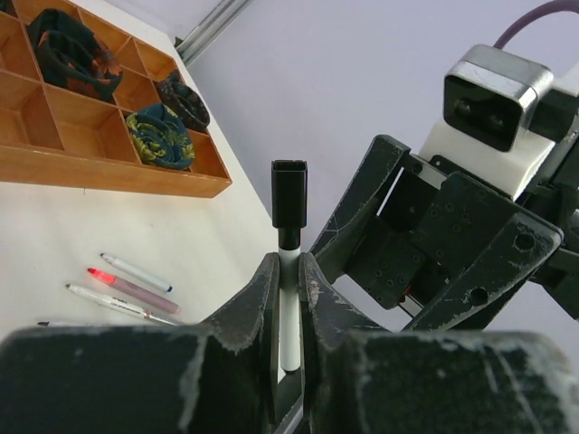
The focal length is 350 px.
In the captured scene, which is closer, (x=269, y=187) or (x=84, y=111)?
(x=84, y=111)

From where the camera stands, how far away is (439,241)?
0.192 metres

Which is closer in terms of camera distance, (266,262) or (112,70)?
(266,262)

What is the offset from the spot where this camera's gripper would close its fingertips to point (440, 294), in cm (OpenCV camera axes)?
(7.3, 1.9, 2.1)

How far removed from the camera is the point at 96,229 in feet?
1.189

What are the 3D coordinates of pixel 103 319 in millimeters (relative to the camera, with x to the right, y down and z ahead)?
(-174, 94, 318)

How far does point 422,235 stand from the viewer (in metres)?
0.198

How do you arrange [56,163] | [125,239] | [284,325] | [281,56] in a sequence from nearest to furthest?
[284,325]
[56,163]
[125,239]
[281,56]

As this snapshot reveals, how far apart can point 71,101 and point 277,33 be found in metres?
0.488

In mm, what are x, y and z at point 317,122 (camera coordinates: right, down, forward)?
(47, -191, 717)

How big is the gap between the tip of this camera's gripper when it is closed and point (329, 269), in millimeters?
72

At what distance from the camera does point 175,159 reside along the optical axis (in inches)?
18.34

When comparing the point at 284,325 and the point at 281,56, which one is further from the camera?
the point at 281,56

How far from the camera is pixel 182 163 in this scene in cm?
44.5

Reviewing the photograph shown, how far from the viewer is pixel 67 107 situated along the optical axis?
1.240ft

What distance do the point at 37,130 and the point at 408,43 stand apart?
23.29 inches

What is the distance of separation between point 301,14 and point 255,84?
167 mm

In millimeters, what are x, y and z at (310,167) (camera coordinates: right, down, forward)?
(32, -100, 731)

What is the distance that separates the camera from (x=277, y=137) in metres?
0.755

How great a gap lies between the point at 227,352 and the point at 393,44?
0.717 meters

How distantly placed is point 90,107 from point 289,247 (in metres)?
0.370

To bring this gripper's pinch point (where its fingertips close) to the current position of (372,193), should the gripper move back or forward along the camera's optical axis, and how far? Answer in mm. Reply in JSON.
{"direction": "forward", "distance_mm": 51}

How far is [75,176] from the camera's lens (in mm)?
352

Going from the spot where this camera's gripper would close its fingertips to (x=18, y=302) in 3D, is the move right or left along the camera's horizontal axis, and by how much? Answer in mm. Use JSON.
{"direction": "left", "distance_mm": 212}

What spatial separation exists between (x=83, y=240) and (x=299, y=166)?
303 millimetres

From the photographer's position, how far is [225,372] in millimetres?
45

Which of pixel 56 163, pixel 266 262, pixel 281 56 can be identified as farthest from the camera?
pixel 281 56
